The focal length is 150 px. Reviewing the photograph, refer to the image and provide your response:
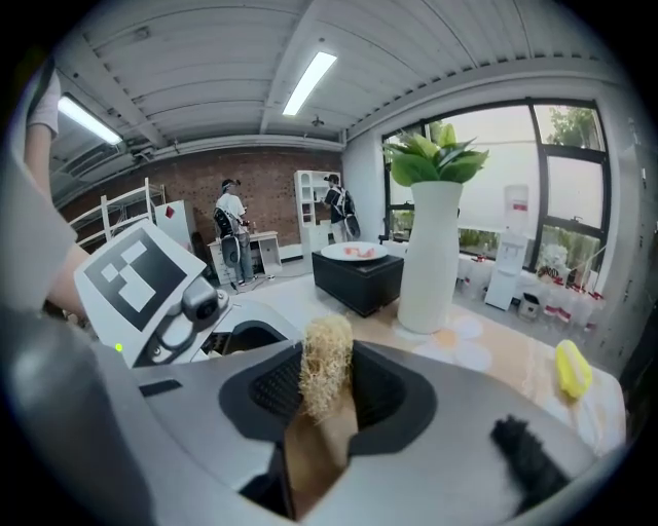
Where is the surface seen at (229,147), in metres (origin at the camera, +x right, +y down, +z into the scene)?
(-1.921, -2.205, 2.174)

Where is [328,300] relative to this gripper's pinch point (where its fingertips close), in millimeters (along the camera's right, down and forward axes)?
(-2, 30, 246)

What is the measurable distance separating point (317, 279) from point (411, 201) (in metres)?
2.935

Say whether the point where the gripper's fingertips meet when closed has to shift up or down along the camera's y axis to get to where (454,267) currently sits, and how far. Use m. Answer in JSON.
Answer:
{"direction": "up", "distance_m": 0.049}

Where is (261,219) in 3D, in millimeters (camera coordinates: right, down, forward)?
(-1481, -955, 3017)

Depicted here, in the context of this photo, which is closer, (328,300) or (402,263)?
(402,263)

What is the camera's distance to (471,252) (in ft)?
6.232

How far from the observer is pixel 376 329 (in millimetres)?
253

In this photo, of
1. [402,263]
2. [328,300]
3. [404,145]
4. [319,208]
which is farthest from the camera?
[319,208]

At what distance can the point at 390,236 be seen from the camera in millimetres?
3067

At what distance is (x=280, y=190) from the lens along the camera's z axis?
3.043m

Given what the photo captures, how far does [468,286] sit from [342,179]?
11.656 ft

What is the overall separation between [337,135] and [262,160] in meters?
1.867

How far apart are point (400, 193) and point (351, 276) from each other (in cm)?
315.1

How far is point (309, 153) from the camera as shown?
3099mm

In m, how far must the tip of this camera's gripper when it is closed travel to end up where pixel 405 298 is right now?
0.186

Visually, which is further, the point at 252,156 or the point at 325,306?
the point at 252,156

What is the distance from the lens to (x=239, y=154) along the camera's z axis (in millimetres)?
2418

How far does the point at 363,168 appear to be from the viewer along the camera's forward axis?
303.6 cm

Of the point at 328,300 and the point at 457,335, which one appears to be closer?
the point at 457,335

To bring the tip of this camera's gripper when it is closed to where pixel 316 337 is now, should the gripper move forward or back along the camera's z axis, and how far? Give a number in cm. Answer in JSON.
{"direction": "back", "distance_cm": 2.1}

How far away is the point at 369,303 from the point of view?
274mm

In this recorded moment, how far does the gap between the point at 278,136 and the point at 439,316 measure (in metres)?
3.510

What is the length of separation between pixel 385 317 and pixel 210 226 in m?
3.458

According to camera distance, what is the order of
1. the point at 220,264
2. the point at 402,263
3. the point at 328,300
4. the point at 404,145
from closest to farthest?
1. the point at 404,145
2. the point at 402,263
3. the point at 328,300
4. the point at 220,264

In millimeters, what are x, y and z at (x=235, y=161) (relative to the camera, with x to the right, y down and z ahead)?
(-1899, -2035, 2434)

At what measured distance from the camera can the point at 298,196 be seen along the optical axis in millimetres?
3078
